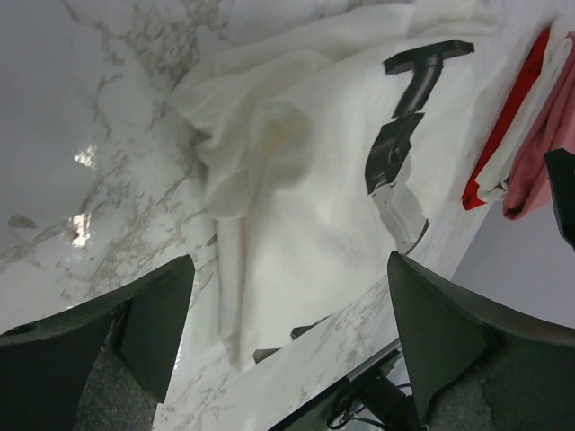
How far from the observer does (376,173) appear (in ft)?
0.804

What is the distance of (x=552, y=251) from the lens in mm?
672

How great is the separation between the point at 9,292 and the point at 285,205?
119 mm

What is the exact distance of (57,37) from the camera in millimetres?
111

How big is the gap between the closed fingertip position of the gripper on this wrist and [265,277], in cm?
5.1

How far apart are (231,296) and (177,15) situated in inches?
6.23

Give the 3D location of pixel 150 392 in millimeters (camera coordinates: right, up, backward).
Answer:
(-42, -52, -103)

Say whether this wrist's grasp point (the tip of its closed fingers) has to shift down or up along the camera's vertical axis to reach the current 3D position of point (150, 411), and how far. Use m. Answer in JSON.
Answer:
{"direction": "down", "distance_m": 0.040}

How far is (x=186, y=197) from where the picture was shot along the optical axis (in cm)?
17.6

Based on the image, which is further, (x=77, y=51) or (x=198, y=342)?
(x=198, y=342)

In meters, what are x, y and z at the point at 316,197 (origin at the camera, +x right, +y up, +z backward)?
(0.013, 0.010, -0.183)

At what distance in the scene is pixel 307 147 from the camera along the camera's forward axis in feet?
0.494

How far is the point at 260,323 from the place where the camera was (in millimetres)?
216

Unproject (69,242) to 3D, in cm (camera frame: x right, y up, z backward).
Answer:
(-9.3, -1.1, -14.6)

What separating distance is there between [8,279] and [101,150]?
0.062 metres

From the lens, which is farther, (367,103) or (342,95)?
(367,103)

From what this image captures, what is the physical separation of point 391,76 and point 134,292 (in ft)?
0.523

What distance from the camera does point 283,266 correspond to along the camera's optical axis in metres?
0.200

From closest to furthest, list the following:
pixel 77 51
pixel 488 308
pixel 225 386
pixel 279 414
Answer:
pixel 488 308
pixel 77 51
pixel 225 386
pixel 279 414

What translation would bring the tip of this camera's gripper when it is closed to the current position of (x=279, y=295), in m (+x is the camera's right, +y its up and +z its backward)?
(-0.006, -0.029, -0.065)

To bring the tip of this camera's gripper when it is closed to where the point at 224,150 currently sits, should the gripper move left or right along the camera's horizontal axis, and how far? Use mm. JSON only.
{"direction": "left", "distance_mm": 30}

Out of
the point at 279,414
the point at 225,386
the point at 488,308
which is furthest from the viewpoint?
the point at 279,414

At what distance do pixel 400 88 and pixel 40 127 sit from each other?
17.3 centimetres

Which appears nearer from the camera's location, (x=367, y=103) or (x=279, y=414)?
(x=367, y=103)

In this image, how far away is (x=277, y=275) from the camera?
0.661 ft

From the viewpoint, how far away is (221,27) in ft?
0.482

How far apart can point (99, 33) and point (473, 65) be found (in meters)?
0.236
